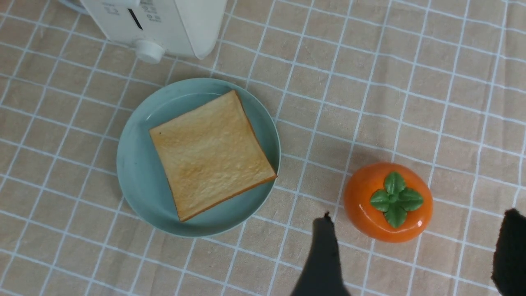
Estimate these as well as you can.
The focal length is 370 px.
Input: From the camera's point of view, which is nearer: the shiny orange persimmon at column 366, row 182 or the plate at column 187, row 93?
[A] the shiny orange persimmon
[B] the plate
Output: A
